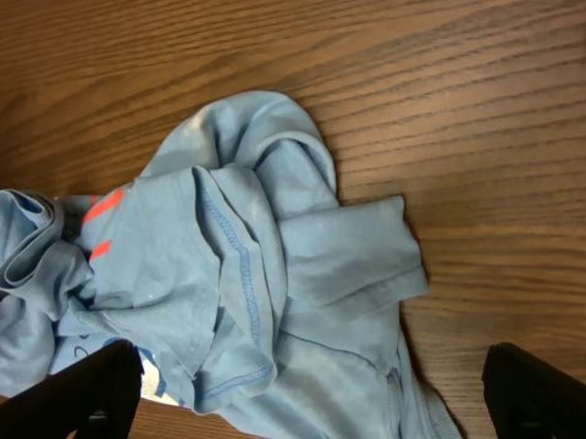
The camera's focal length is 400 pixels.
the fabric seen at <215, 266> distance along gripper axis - 0.13 m
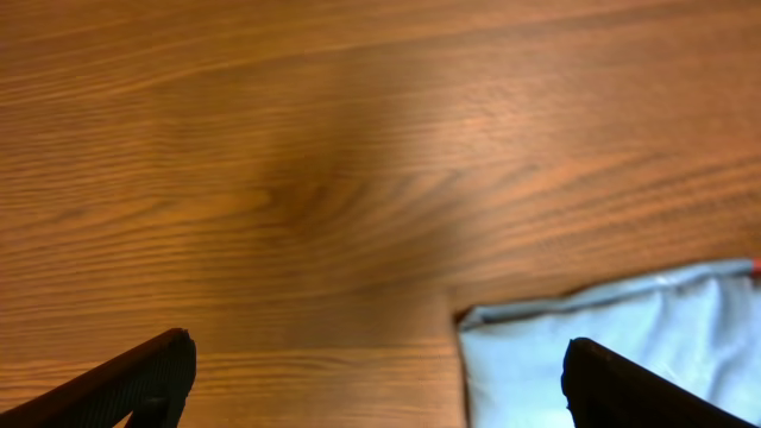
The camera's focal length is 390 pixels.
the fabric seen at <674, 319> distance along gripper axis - 0.13 m
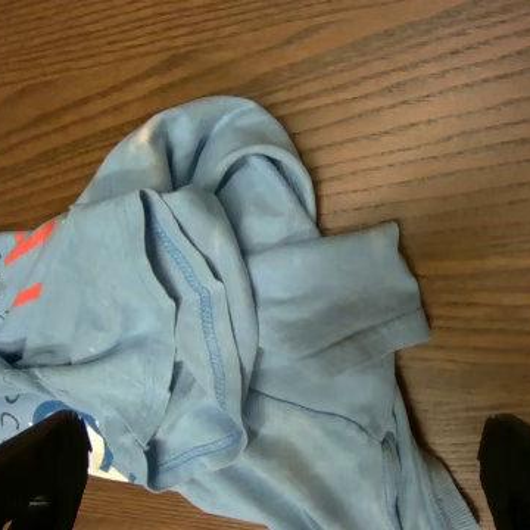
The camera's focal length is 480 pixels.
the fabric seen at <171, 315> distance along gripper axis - 0.13 m
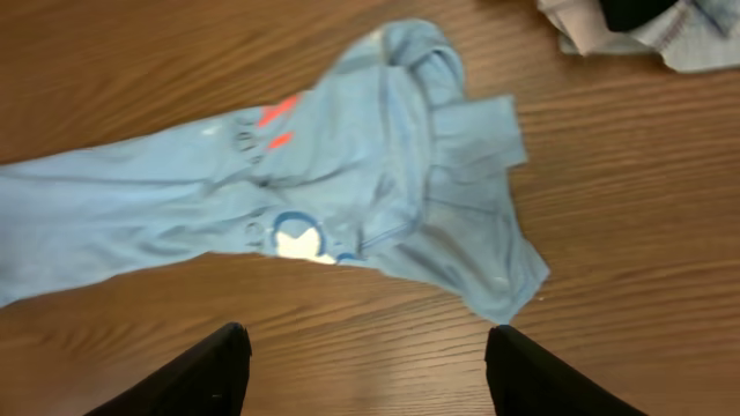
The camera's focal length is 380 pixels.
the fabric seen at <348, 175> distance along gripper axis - 0.25 m
